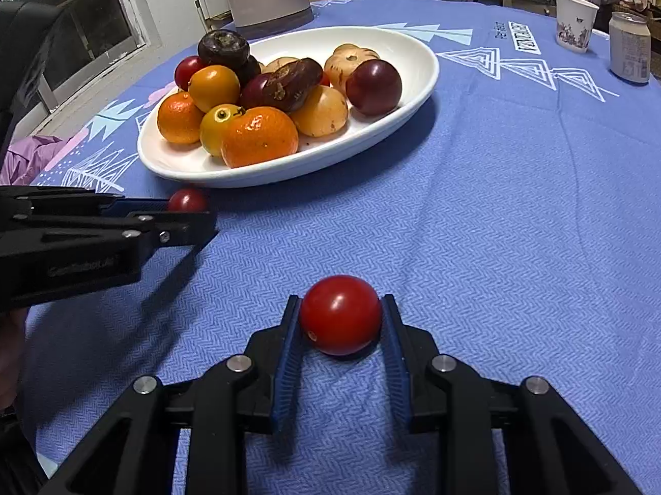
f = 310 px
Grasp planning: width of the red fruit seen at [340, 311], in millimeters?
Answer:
29 millimeters
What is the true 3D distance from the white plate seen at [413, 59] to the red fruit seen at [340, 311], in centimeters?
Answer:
22.7 centimeters
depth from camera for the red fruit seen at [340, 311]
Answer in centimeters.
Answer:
10.3 centimeters
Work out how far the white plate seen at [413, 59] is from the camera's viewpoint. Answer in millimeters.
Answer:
235 millimeters
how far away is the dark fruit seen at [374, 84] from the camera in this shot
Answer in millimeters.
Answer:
186 millimeters
